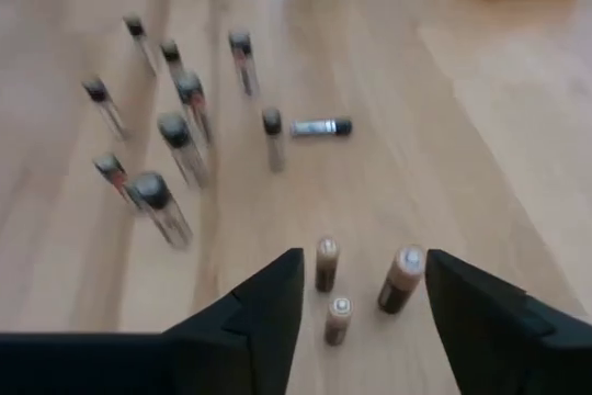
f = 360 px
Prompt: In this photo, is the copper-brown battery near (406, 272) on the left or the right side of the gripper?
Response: right

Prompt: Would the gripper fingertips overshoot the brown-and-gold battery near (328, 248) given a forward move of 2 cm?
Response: no

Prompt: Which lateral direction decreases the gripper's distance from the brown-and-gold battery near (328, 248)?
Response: left

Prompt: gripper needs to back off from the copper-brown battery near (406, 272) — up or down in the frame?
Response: up

